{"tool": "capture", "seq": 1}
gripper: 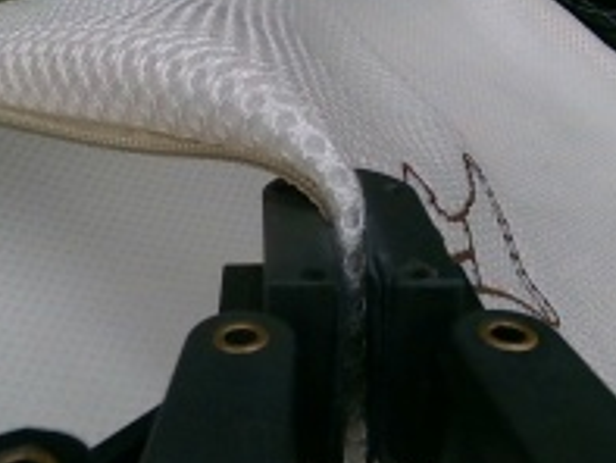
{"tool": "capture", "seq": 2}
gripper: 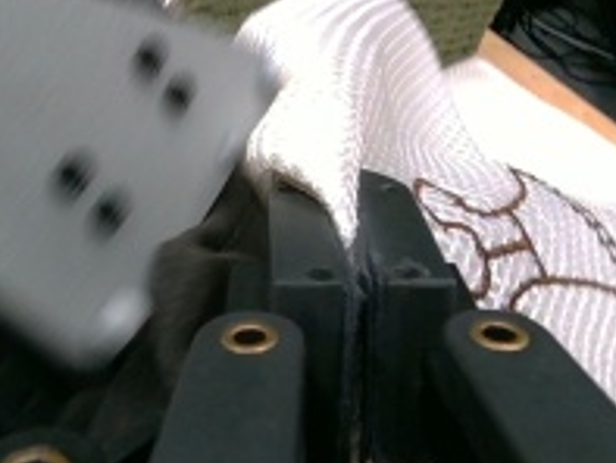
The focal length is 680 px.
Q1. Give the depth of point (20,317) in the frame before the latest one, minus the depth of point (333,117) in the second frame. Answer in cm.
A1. 8.4 cm

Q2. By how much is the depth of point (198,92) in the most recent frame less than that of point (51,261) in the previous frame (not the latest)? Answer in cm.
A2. 13.9 cm

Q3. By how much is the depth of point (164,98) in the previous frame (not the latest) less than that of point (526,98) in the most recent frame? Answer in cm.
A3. 32.1 cm

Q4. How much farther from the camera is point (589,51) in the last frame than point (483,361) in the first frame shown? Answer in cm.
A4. 173.7 cm

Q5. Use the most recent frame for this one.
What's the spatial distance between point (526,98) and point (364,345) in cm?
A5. 36.3 cm

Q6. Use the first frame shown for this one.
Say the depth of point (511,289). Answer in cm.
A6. 27.9 cm

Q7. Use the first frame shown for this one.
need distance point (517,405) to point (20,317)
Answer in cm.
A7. 18.4 cm

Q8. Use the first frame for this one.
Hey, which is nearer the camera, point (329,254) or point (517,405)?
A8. point (517,405)

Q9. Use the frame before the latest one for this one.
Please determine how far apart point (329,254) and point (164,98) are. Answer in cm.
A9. 4.3 cm

